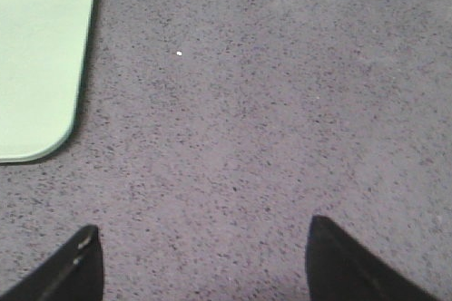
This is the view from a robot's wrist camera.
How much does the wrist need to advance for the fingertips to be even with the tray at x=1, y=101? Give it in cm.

25.1

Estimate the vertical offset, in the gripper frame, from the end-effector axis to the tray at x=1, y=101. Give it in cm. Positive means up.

-3.4

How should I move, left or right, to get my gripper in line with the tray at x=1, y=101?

left

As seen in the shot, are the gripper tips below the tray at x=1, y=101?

yes

